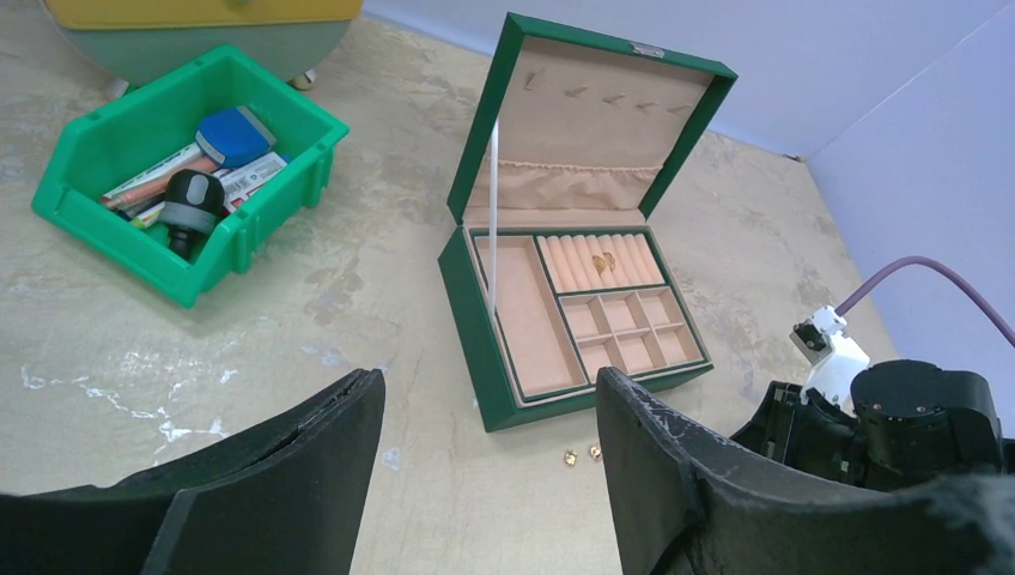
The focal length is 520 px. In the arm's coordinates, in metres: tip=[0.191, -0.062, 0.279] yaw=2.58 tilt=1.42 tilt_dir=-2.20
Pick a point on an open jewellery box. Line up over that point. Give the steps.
Open jewellery box: at (479, 325)
Spot straight below the gripper: (344, 520)
Gap right in the image ~ 0.079 m
Gap up in the image ~ 0.151 m
Image right, in the arm's axes = (cos(yaw), sin(yaw)) = (cos(2.58), sin(2.58)) = (-0.846, 0.533)
Image up, in the arm's axes = (-sin(yaw), cos(yaw)) = (-0.533, -0.846)
Move = gap right * image right + gap up * image up = 0.079 * (-0.846, 0.533) + 0.151 * (-0.533, -0.846) = (-0.147, -0.086) m
New position = tip + move = (0.191, -0.062) + (-0.147, -0.086) = (0.044, -0.148) m
Length of the move = sqrt((-0.147)**2 + (-0.086)**2) = 0.170 m
Lined up already (within 0.02 m)? 0.170 >= 0.02, so no
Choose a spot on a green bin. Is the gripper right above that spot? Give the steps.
Green bin: at (113, 246)
Spot straight below the gripper: (344, 520)
Gap right in the image ~ -0.185 m
Gap up in the image ~ 0.154 m
Image right, in the arm's axes = (cos(yaw), sin(yaw)) = (cos(2.58), sin(2.58)) = (-0.846, 0.533)
Image up, in the arm's axes = (-sin(yaw), cos(yaw)) = (-0.533, -0.846)
Move = gap right * image right + gap up * image up = -0.185 * (-0.846, 0.533) + 0.154 * (-0.533, -0.846) = (0.074, -0.229) m
New position = tip + move = (0.191, -0.062) + (0.074, -0.229) = (0.265, -0.291) m
Length of the move = sqrt(0.074**2 + (-0.229)**2) = 0.241 m
Lined up (within 0.02 m)? 0.241 >= 0.02, so no
